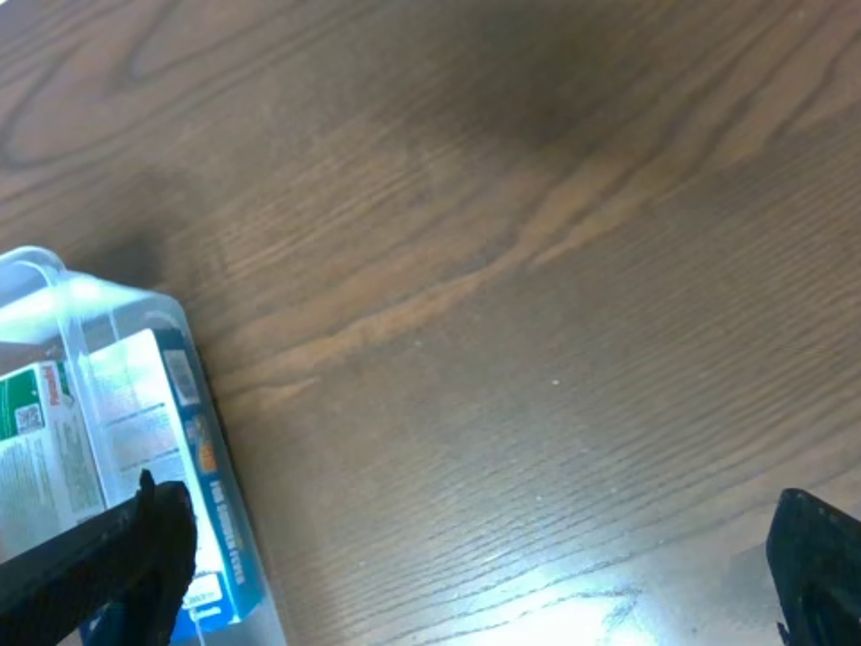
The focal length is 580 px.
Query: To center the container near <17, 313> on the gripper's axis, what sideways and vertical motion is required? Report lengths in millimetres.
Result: 265mm to the left, 61mm down
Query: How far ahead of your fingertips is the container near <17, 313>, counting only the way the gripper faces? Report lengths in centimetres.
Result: approximately 22.6cm
